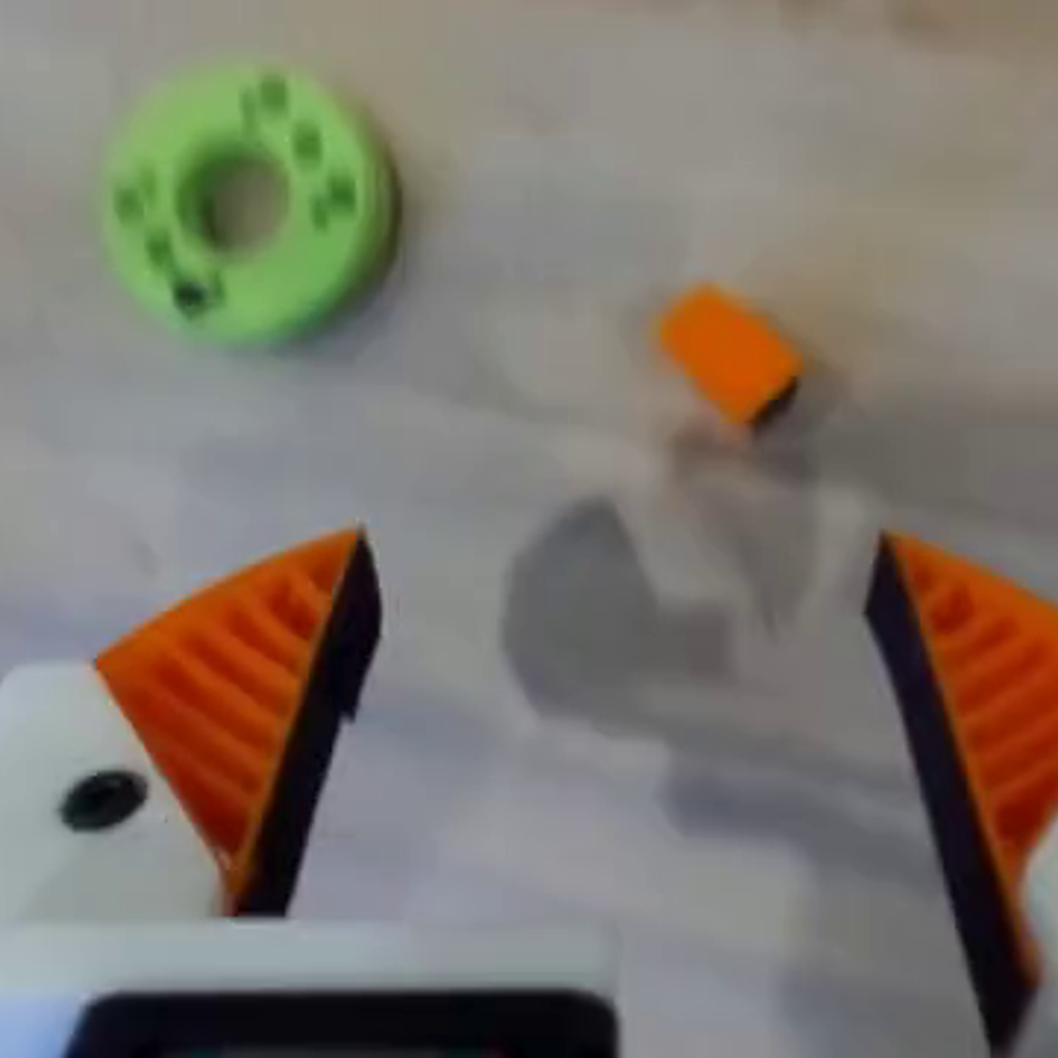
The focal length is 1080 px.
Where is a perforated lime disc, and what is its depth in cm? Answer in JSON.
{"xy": [242, 292], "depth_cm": 32.7}
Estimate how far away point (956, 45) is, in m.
0.318
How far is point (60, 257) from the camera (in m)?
0.357
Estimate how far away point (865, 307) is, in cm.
32.1
